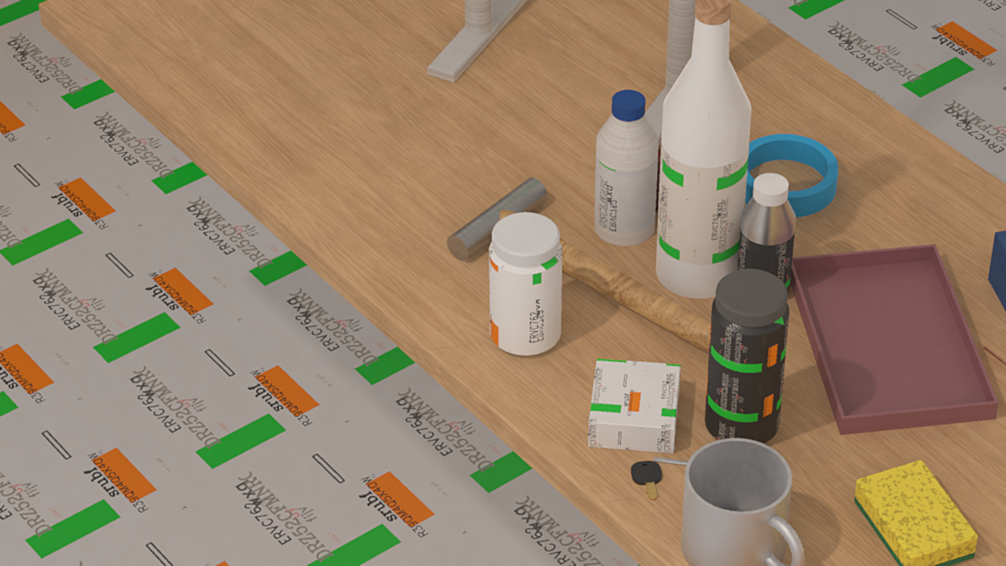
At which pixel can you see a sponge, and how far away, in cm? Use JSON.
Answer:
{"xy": [915, 516], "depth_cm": 219.7}

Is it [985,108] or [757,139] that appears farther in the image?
[985,108]

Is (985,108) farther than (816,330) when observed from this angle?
Yes

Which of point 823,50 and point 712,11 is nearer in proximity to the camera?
point 712,11

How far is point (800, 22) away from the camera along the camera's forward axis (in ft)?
13.663

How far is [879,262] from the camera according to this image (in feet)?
8.083

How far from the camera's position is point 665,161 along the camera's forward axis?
2363 mm

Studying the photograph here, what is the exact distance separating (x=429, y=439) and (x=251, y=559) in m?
0.297

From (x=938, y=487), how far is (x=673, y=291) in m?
0.339

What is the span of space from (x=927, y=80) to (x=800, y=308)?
1.707m

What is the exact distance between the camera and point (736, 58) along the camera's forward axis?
270.5 cm

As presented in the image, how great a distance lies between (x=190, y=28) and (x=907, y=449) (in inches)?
35.07

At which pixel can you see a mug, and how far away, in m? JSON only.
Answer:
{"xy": [738, 489], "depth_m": 2.222}

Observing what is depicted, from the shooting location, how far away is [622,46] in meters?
2.721

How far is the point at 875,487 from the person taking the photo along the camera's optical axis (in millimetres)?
2221

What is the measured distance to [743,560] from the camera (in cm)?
216.0

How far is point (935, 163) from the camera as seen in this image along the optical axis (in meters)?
2.579

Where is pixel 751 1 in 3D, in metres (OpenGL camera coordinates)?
(0.384, 0.434, -4.205)

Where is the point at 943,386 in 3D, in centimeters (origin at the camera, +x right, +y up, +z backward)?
(37.9, -8.9, -234.6)
